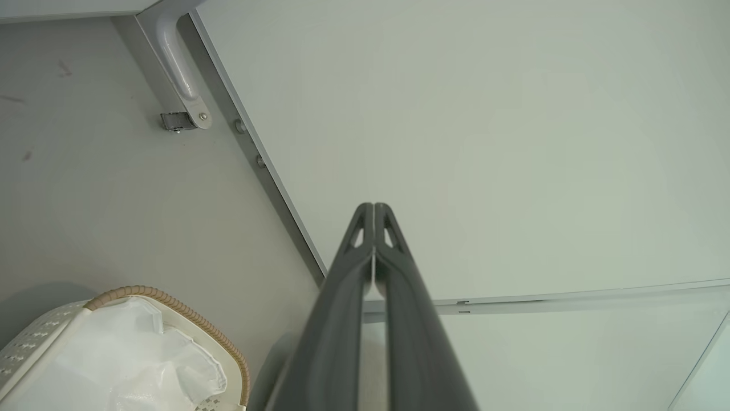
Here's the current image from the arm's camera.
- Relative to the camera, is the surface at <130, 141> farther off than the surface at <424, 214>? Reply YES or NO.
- NO
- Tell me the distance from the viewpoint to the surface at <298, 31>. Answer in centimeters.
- 52.2 cm
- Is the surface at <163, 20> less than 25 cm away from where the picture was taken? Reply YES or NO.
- NO
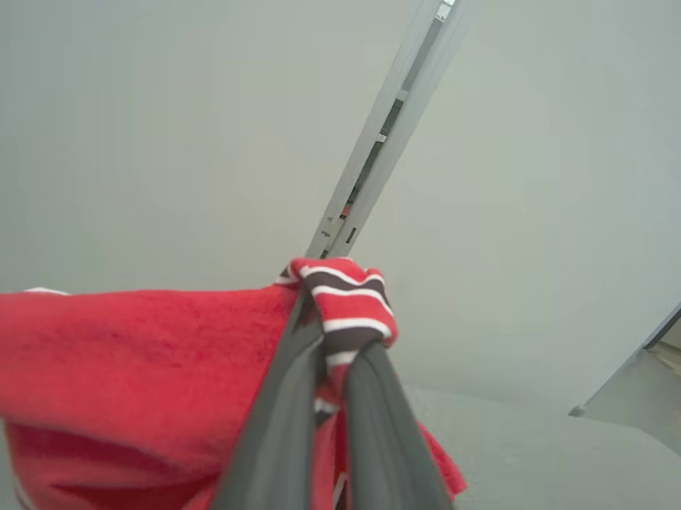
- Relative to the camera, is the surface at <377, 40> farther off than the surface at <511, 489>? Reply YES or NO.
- YES
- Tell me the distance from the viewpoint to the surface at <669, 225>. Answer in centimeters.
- 84.4 cm
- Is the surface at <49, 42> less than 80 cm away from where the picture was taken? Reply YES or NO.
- YES
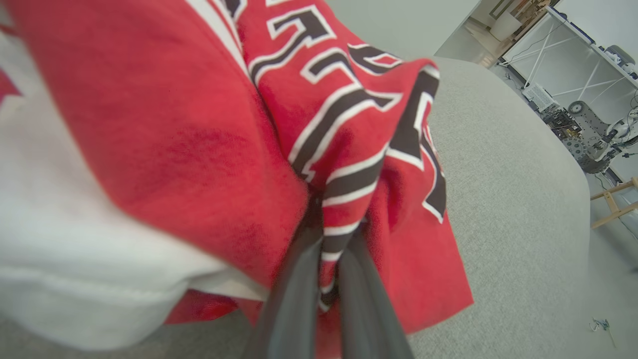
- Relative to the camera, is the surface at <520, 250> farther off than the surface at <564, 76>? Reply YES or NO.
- NO
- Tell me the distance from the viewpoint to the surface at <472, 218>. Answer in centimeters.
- 23.0 cm
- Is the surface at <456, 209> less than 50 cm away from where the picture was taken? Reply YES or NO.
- YES
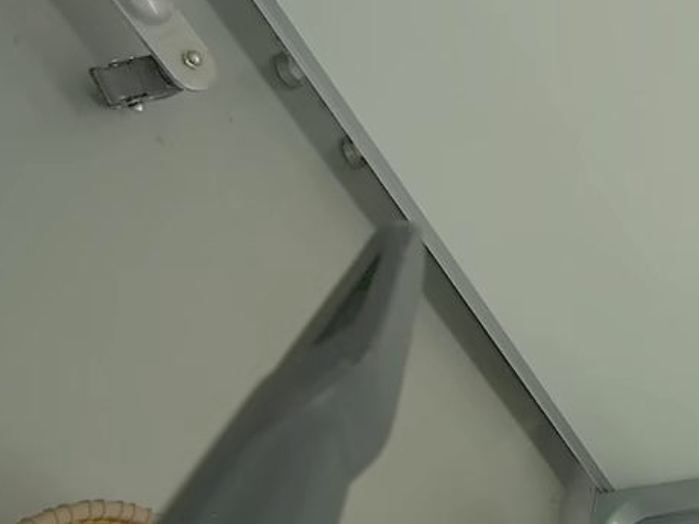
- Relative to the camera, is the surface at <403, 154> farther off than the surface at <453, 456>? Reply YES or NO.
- NO
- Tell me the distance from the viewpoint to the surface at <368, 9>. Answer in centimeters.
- 63.8 cm
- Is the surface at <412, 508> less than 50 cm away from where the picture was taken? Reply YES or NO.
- NO
